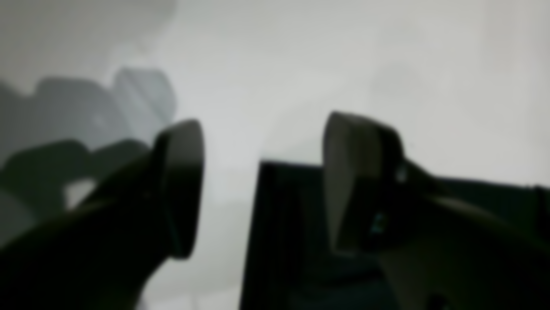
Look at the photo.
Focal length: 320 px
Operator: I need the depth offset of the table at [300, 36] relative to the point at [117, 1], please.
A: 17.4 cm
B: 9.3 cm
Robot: B
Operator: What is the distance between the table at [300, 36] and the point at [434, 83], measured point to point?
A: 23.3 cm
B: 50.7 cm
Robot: A
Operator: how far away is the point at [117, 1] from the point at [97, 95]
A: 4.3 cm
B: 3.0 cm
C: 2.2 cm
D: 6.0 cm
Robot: D
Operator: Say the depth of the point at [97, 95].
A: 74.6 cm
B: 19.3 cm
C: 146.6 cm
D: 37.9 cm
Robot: B
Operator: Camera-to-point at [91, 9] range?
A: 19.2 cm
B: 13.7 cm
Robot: A
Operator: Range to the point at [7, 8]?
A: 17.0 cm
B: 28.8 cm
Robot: A
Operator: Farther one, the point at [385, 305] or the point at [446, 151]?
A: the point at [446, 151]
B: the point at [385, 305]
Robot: A
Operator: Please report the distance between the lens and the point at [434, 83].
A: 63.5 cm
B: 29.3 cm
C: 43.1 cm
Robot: C
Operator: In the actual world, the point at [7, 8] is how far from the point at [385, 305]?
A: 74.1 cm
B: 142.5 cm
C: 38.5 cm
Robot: C
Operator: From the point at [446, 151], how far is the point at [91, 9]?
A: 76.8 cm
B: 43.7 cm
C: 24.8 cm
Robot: B
